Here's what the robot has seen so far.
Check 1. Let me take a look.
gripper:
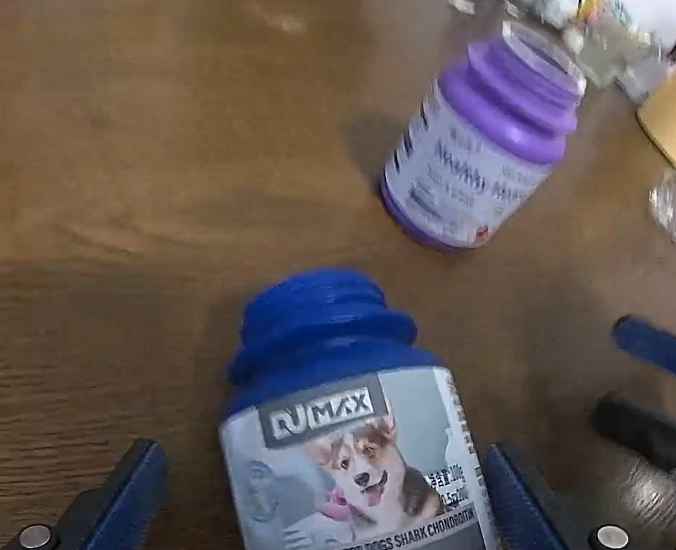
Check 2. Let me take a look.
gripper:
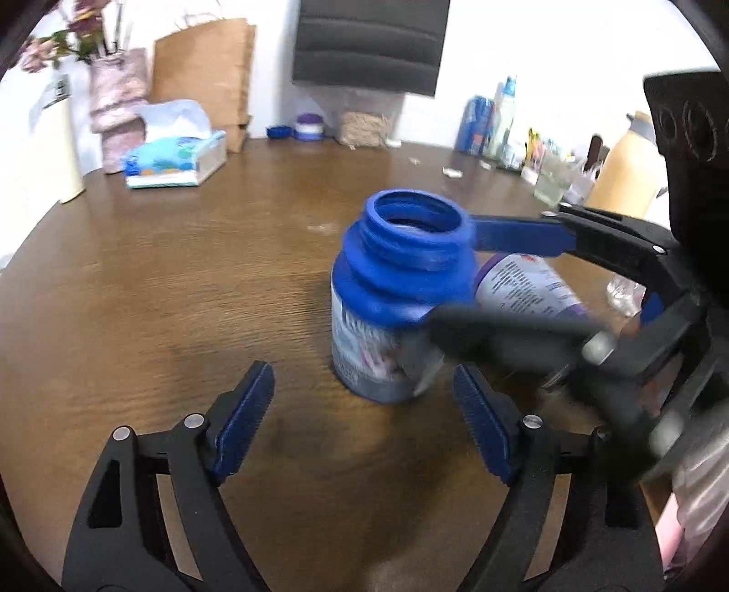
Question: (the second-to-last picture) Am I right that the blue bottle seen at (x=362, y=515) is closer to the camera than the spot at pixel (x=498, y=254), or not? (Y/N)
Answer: Y

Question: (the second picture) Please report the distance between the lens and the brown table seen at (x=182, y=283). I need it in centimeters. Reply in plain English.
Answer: It's 18.6 centimeters away.

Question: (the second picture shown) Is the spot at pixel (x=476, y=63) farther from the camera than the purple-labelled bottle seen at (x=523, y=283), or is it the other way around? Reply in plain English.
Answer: The spot at pixel (x=476, y=63), by depth.

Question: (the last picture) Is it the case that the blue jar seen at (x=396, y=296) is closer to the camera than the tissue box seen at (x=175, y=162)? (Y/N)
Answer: Y

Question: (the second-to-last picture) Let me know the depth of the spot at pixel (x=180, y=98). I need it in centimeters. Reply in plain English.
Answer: The depth is 21.1 centimeters.

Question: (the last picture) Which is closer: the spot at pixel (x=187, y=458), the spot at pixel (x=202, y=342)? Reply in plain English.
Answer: The spot at pixel (x=187, y=458), I think.

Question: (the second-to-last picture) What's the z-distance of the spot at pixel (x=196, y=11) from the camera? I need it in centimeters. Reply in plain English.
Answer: Depth: 27.0 centimeters.

